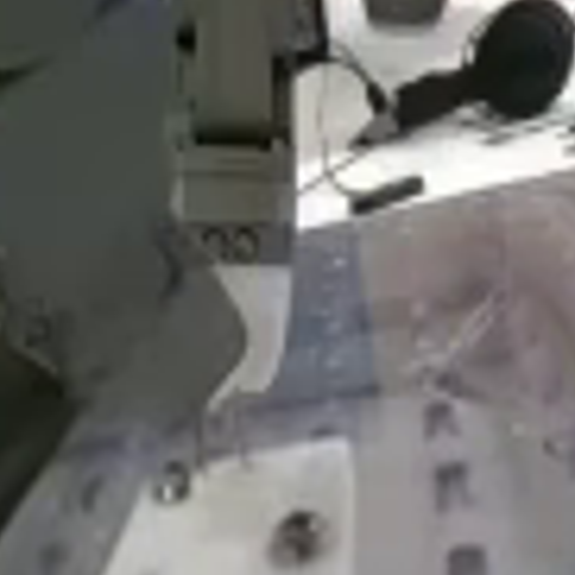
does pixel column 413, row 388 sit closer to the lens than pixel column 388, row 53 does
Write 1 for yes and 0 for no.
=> 1
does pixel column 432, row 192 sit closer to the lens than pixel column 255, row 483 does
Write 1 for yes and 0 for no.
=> 0
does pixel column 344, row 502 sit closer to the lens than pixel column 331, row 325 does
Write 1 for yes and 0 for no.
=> 1
